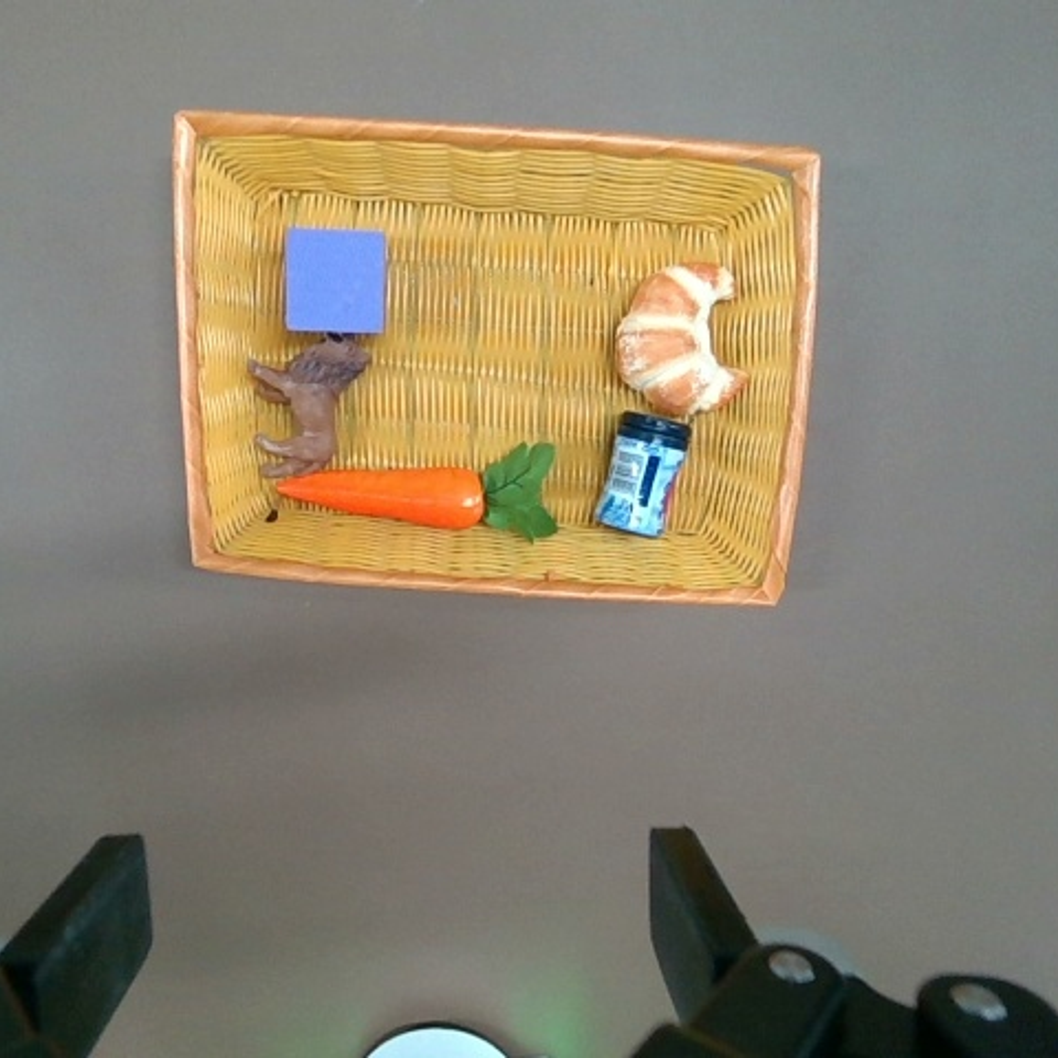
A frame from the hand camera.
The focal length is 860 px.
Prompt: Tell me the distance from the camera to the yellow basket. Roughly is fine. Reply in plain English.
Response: From the viewpoint of this photo, the yellow basket is 53 cm away.

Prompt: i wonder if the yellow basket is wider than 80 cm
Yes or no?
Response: No

